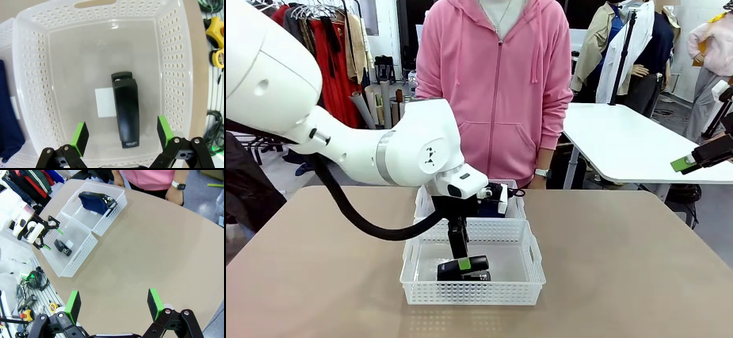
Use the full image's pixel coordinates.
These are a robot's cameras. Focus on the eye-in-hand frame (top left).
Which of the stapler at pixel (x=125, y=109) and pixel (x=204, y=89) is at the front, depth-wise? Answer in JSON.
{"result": "stapler at pixel (x=125, y=109)"}

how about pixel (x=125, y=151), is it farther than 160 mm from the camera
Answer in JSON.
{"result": true}

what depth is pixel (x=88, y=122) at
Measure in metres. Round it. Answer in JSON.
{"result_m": 0.21}

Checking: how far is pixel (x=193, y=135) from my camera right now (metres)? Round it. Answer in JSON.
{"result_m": 0.23}

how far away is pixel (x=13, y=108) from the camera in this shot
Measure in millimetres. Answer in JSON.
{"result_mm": 209}

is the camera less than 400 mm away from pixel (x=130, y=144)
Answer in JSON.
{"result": true}

